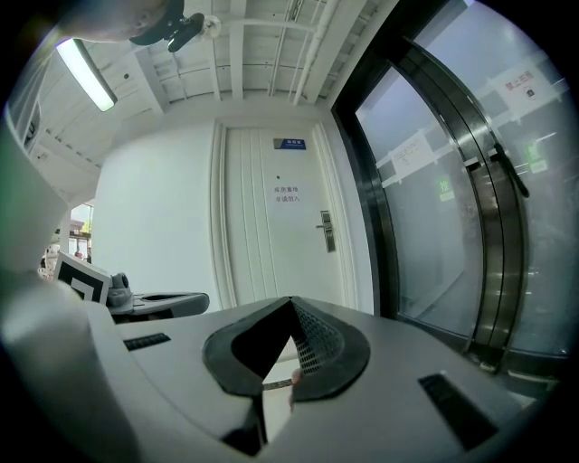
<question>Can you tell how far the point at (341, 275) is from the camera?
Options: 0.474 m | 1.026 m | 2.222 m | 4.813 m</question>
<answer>1.026 m</answer>
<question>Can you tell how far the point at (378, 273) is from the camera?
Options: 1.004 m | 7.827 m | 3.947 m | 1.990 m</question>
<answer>1.004 m</answer>
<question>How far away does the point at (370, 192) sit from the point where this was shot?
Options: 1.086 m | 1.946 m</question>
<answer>1.086 m</answer>
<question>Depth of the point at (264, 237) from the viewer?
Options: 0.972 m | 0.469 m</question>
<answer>0.972 m</answer>
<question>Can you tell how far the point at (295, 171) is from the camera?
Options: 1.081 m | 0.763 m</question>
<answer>1.081 m</answer>
